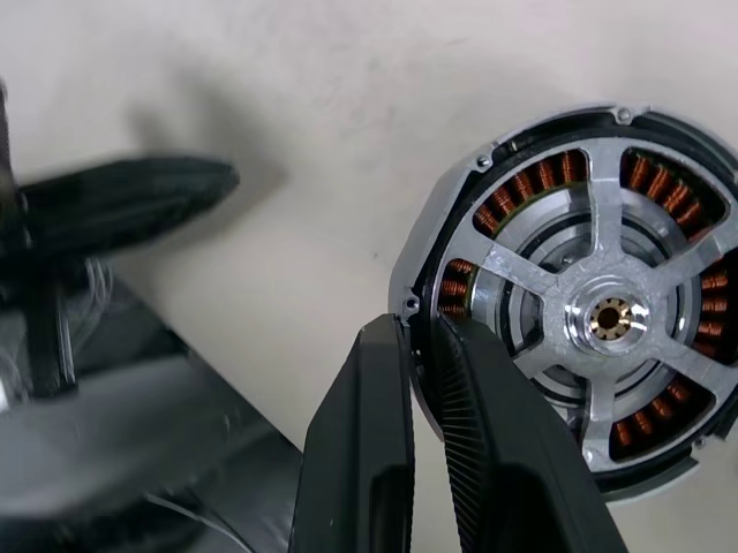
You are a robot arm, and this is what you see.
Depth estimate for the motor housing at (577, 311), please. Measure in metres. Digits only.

0.092

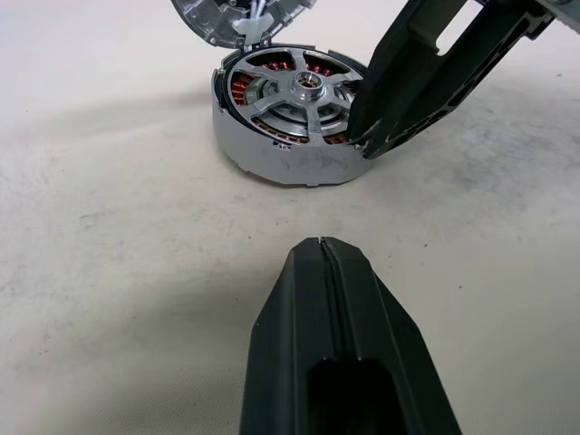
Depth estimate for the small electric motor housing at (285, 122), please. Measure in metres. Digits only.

0.170

